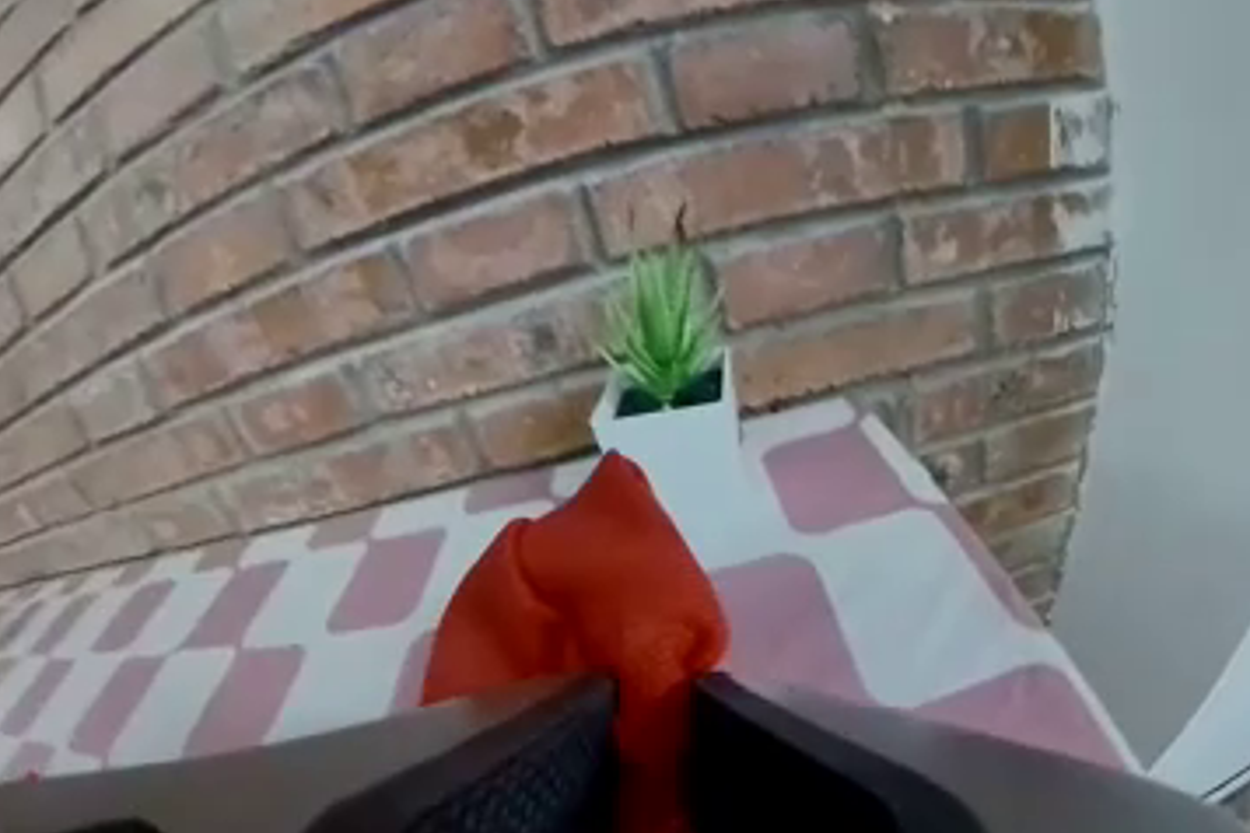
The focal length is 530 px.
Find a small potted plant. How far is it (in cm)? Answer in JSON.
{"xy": [681, 456], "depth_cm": 25.1}
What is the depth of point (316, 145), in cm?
25.8
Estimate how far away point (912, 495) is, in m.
0.248
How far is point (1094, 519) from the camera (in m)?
0.393
